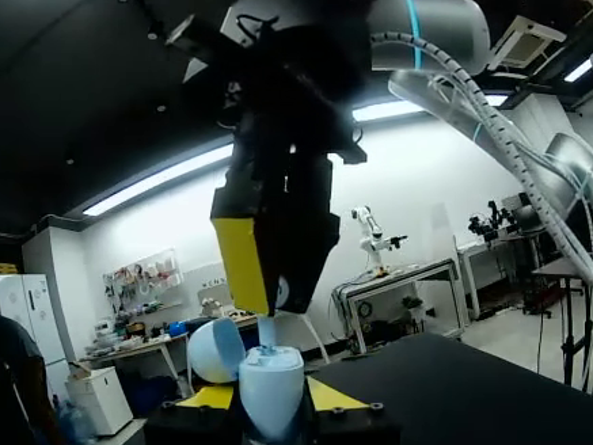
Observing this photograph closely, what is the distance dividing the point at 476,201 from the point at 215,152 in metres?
3.16

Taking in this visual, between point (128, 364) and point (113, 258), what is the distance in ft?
4.64

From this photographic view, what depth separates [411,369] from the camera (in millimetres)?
437

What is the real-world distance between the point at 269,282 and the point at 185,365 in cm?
312.2

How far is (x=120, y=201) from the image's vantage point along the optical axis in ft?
9.82

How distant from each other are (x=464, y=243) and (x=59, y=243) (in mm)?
5118

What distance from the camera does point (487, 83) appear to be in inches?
122.14

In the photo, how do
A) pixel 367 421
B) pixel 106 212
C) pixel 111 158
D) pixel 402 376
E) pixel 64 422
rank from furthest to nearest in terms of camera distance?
pixel 106 212, pixel 111 158, pixel 64 422, pixel 402 376, pixel 367 421

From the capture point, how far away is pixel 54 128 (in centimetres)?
231.2

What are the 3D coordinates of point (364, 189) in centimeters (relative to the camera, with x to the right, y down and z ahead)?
(77.6, -39.6, 322.8)

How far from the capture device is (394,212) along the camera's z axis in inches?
123.29

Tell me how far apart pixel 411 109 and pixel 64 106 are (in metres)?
3.98

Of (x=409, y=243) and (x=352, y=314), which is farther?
(x=409, y=243)

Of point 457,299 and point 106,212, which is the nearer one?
point 457,299

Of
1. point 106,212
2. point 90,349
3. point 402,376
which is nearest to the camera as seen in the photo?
point 402,376

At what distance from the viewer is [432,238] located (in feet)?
9.92

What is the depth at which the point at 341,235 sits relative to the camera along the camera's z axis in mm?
3117

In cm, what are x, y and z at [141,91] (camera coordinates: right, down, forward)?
(-163.1, -152.4, 259.3)

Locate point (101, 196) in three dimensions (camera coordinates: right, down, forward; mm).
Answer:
(-2453, -443, 3038)

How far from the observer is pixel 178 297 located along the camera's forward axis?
3.07 m

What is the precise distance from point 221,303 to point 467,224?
3060 millimetres

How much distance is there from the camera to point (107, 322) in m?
2.92
